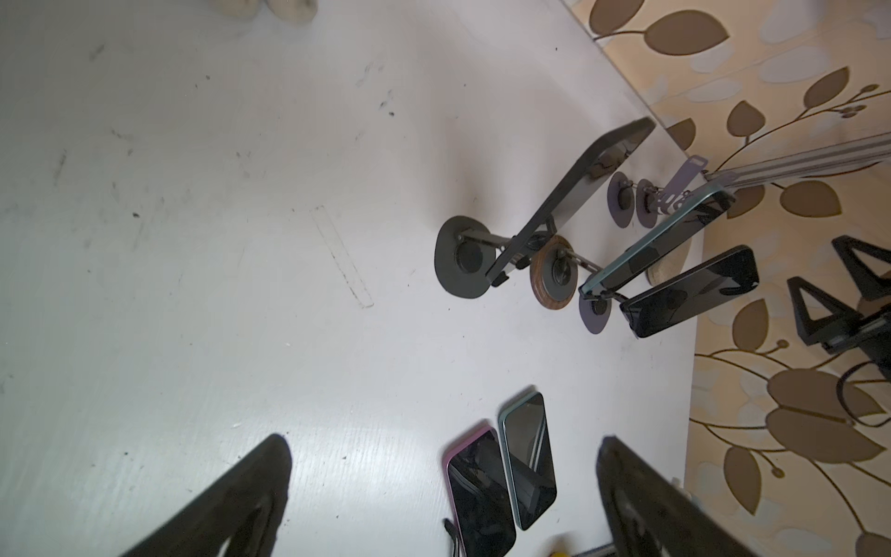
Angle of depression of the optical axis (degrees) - 56 deg
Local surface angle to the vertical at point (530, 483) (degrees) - 89 deg
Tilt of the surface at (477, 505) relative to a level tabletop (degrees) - 2 deg
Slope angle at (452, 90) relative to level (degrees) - 0 deg
